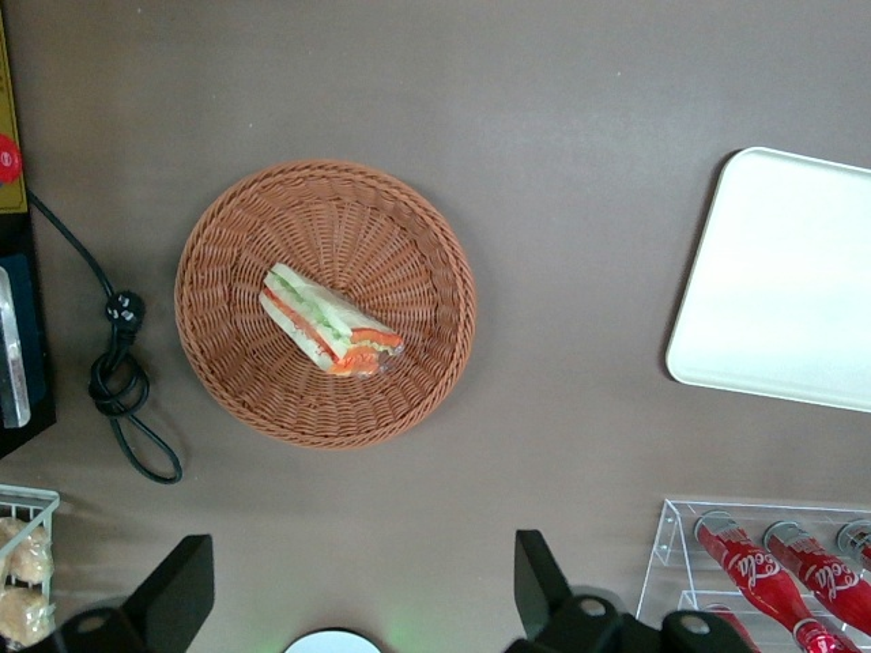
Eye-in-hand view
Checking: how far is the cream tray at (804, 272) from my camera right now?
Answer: 58.9 centimeters.
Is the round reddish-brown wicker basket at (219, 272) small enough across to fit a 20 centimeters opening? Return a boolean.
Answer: False
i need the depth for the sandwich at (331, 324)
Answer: 46.2 centimeters.
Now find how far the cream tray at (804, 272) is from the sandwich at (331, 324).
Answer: 52.5 centimeters.
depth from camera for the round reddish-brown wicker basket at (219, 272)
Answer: 53.2 centimeters.
